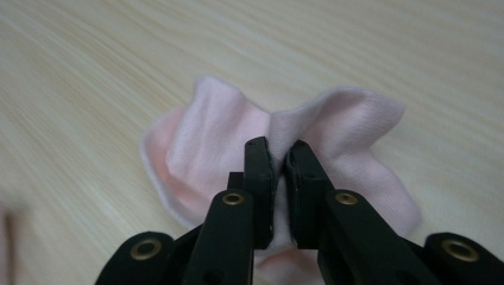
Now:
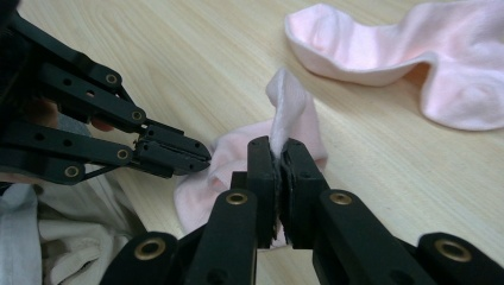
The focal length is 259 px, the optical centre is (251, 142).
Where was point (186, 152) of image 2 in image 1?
moved
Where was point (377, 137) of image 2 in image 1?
[104, 226]
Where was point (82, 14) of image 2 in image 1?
out of view
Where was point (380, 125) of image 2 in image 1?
[111, 209]
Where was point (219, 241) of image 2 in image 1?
on the gripper
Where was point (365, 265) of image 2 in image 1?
on the gripper
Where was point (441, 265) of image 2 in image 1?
on the gripper
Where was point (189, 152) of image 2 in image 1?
moved
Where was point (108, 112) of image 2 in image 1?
moved
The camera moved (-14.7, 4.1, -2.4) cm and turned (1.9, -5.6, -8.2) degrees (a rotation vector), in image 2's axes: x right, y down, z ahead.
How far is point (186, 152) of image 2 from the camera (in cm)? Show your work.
In image 1: it moved, so can't triangulate
Depth ~ 15.0 cm
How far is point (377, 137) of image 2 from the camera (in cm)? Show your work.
In image 1: (104, 226)
Lens distortion: small
Corrected for the turn = (104, 226) rotated by (-1.9, 5.6, 8.2) degrees = (124, 212)
Shift in x = 124 - 377 = -253 px
Pixels from centre = 124 - 251 = -127 px
Depth = (focal length * move right - pixels from centre * move ahead) / shift = (259 * (-14.7) - (-127) * (-2.4)) / (-253) = (-3807.3 - 304.8) / (-253) = -4112.1 / (-253) = 16.3 cm
